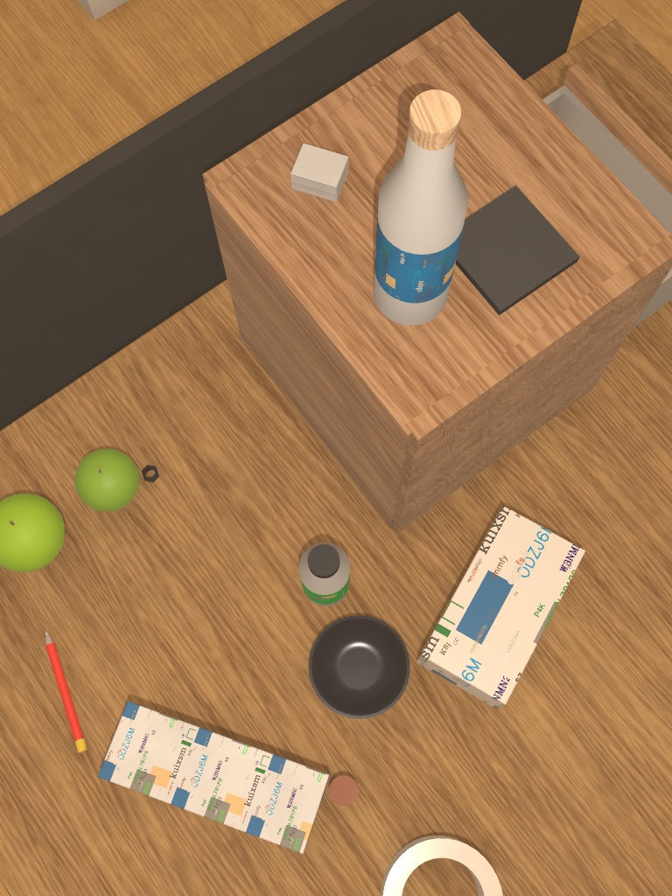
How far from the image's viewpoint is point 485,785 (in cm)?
99.3

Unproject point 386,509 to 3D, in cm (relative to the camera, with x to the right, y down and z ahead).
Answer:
(5.1, 6.2, 102.5)

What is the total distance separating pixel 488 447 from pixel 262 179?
0.345 meters

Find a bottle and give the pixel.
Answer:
(325, 574)

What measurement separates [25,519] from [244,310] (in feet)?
0.989

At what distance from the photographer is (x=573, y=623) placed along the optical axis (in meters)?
1.040

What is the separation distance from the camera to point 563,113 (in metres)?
1.114

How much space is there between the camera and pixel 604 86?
124.0 centimetres

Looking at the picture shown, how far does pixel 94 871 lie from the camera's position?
0.972 meters

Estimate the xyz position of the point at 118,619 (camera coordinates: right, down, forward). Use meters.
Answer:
(-0.224, 0.177, 1.045)

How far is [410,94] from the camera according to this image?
2.842ft

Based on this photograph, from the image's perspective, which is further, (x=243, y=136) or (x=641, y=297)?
(x=243, y=136)

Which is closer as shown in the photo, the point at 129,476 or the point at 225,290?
the point at 129,476

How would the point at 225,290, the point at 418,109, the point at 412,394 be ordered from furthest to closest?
the point at 225,290
the point at 412,394
the point at 418,109

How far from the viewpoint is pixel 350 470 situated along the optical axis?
1.062m

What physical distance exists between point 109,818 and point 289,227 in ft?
1.945

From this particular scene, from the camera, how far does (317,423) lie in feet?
3.478

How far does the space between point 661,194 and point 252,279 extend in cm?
45.3

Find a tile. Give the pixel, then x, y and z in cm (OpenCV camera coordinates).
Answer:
(511, 250), at (14.0, -15.8, 81.0)
